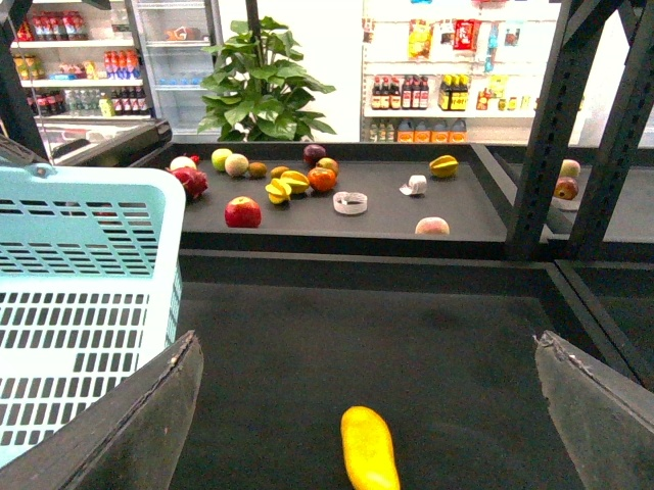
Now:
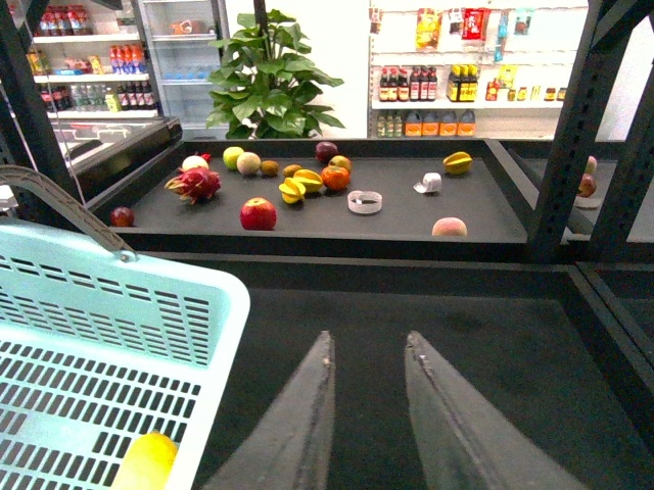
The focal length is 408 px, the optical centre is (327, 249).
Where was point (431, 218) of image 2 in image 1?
[416, 219]
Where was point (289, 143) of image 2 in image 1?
[278, 146]
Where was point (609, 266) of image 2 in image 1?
[586, 264]
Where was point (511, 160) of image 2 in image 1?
[495, 163]
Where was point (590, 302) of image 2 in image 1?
[566, 298]
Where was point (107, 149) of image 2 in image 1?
[94, 148]
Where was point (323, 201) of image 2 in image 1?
[309, 202]
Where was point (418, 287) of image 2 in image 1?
[399, 284]
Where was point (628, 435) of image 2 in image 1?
hidden
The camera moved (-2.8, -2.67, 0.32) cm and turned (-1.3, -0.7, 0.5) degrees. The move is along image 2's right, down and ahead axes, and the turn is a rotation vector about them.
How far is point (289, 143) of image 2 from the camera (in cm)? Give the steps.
Match in image 1: (278, 146)
Lens distortion: small
With the camera's turn undone = (278, 146) rotated by (1.3, 0.7, -0.5) degrees = (282, 137)
Shift in x = 282 - 289 = -7 px, too small to triangulate
Estimated depth ≈ 157.3 cm
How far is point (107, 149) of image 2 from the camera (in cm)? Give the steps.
Match in image 1: (94, 148)
Lens distortion: small
With the camera's turn undone = (94, 148) rotated by (1.3, 0.7, -0.5) degrees = (98, 141)
Shift in x = 98 - 107 = -9 px, too small to triangulate
Estimated depth ≈ 126.0 cm
